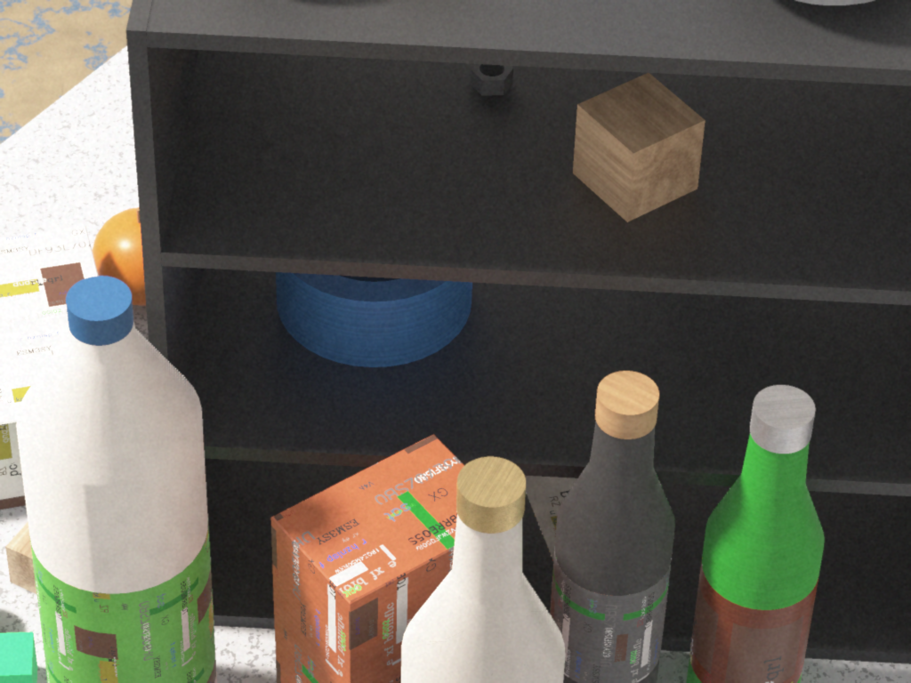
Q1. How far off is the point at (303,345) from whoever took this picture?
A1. It's 151cm away.

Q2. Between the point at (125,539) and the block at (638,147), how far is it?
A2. Looks like 31cm.

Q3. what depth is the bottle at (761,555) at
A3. Roughly 140cm from the viewpoint.

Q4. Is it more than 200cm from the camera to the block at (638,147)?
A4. no

